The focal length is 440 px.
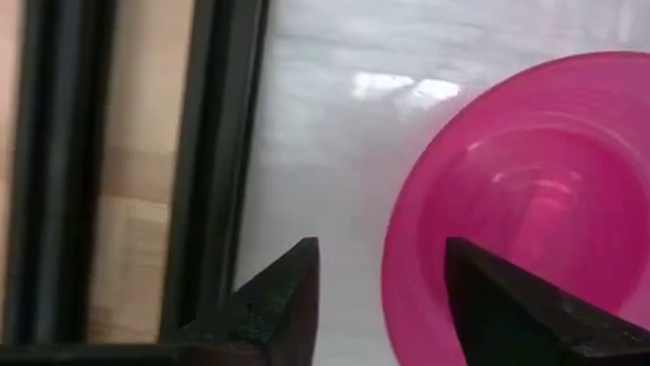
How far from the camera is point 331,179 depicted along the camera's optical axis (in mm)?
173

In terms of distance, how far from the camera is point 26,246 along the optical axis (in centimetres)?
15.6

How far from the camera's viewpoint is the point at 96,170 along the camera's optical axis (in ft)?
0.531

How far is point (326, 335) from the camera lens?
17.3 cm

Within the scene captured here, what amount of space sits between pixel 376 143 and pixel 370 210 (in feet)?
0.088

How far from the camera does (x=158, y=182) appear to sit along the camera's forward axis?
16.5 centimetres

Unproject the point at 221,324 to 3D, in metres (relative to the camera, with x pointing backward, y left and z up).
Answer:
(-0.064, 0.015, -0.021)

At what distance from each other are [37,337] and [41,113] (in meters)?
0.079

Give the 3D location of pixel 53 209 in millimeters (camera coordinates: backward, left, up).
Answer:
(-157, 96, -9)

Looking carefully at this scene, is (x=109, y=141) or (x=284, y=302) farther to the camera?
(x=109, y=141)

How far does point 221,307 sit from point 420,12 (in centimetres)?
13.7

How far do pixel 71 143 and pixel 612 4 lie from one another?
0.674ft

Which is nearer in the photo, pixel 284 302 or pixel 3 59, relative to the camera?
pixel 284 302

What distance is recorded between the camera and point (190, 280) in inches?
5.96

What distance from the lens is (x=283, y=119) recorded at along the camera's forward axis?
17.2cm

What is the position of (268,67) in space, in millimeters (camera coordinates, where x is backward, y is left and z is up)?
(-167, 21, 44)

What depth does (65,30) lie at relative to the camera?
15.1 centimetres

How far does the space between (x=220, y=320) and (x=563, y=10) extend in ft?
0.549

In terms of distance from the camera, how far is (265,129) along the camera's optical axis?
0.566 feet

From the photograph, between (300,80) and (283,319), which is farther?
(300,80)

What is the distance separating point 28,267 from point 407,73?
0.155 meters
